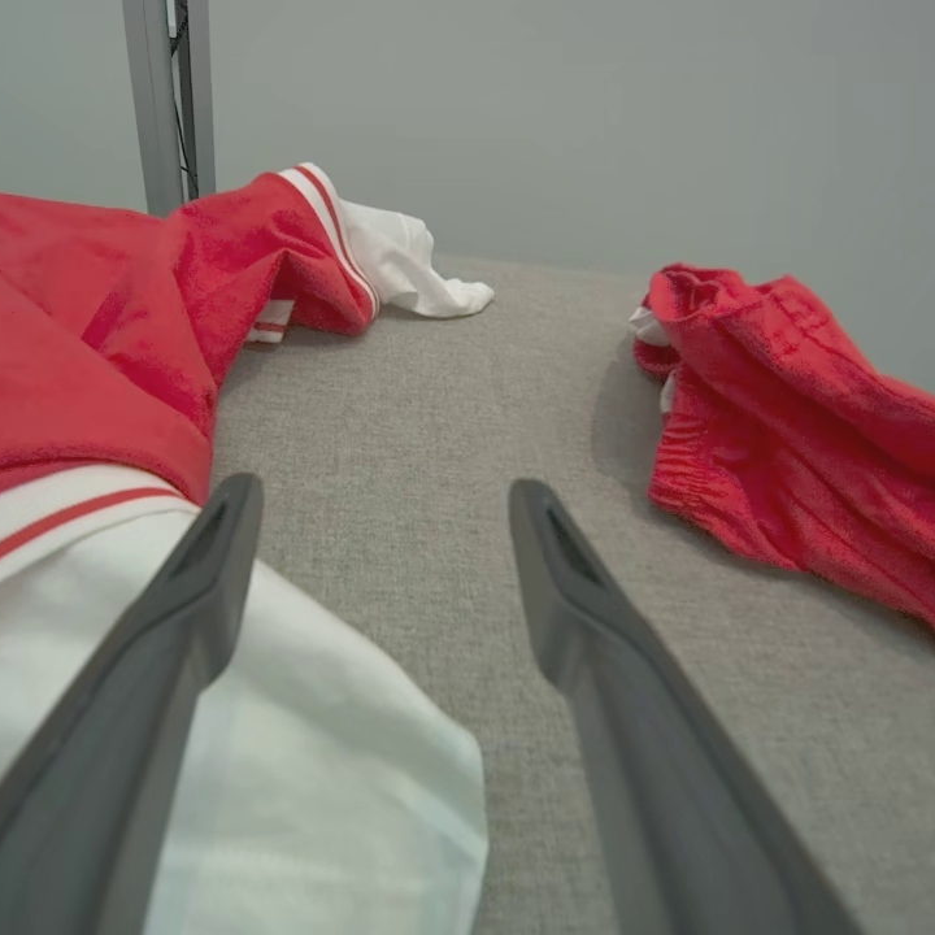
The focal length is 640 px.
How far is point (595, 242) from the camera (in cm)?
68.8
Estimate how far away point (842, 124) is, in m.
0.610
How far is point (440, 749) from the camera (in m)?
0.123
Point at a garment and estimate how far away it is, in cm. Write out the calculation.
Pixel: (855, 485)
Endpoints: (823, 576), (930, 394)
Apparent size = √((930 − 823)² + (576 − 394)²) = 211 px
Real size ≈ 6.1 cm
Depth = focal length × real size / apparent size = 640 × 6.1 / 211 = 18.5 cm
